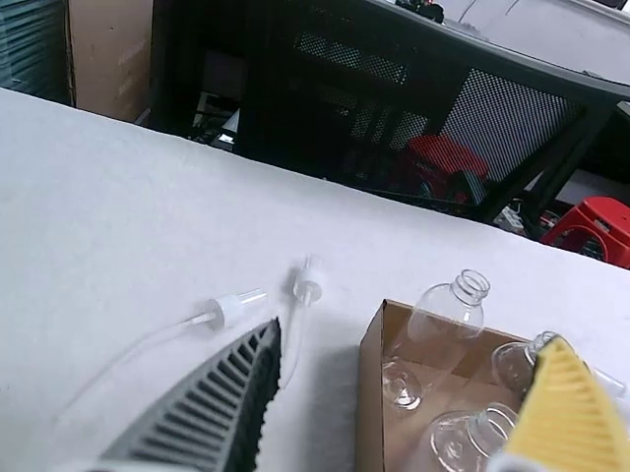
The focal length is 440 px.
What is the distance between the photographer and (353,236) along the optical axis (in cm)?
46.0

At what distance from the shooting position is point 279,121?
0.646 metres

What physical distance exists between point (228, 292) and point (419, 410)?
0.544 ft

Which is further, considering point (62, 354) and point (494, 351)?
point (494, 351)

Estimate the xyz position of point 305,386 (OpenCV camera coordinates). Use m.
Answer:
(-0.007, 0.102, 0.304)

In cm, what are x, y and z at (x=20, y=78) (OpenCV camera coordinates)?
(-57.5, -31.1, 86.4)

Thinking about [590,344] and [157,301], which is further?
[590,344]

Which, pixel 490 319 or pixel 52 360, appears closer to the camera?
pixel 52 360

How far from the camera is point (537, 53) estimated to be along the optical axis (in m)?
2.008

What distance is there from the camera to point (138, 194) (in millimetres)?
413

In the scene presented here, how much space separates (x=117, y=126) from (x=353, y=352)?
1.191ft

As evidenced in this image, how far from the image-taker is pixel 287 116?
63.4 centimetres

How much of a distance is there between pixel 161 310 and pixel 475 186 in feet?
1.733

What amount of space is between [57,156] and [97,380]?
0.834ft

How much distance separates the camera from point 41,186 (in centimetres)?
38.5

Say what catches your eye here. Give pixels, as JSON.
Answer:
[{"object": "black mesh panel", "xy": [503, 119]}]

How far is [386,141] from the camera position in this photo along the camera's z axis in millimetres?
628

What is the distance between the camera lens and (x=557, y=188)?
87.97 inches
